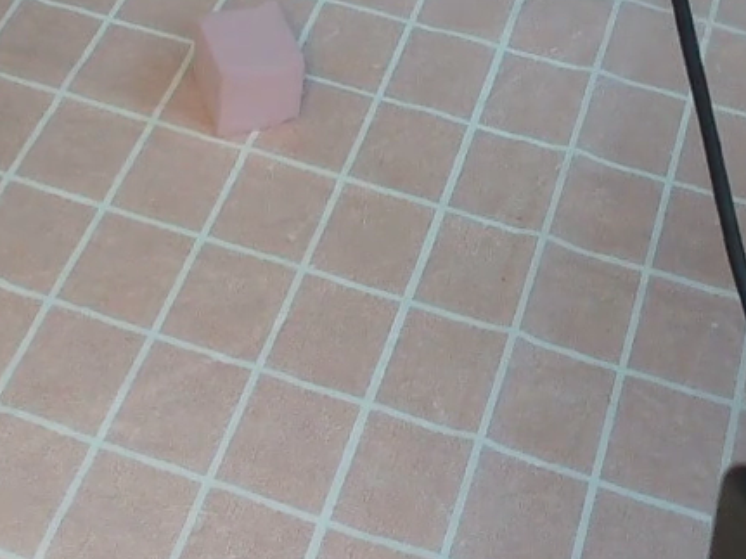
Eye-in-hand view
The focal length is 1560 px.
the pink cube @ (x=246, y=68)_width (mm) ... 44
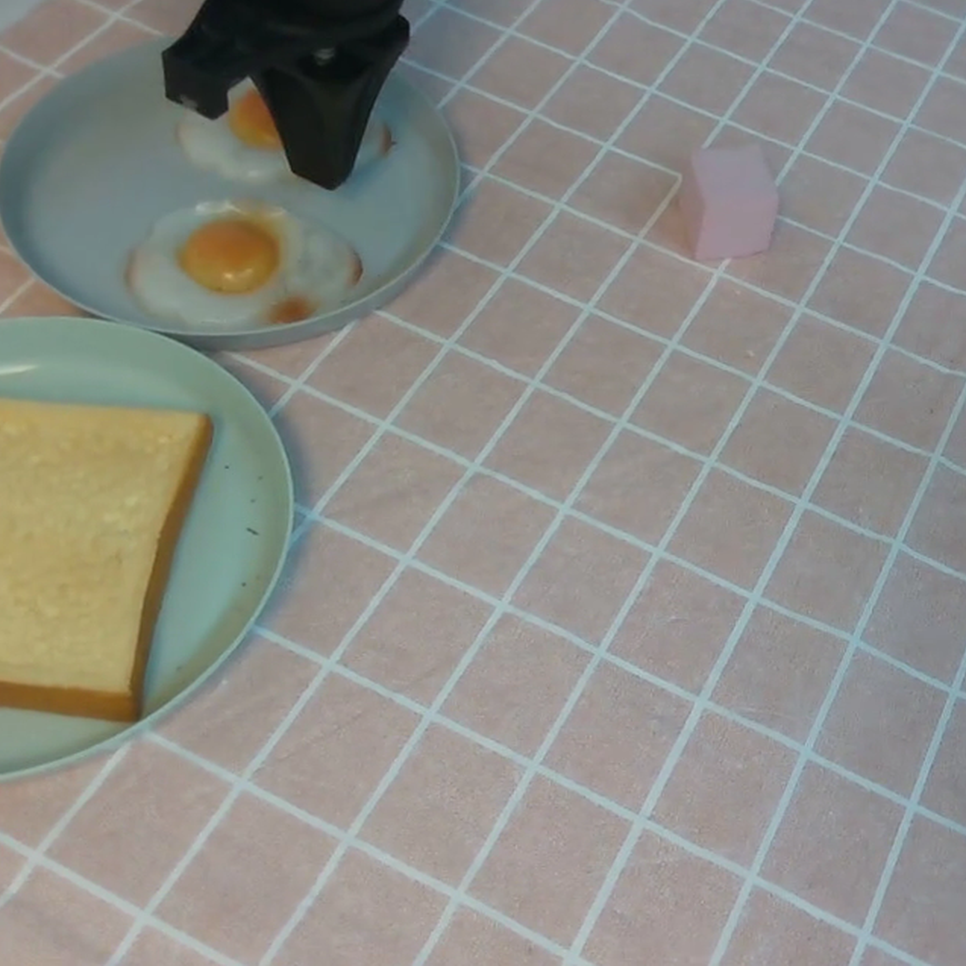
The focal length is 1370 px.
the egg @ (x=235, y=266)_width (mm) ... 97
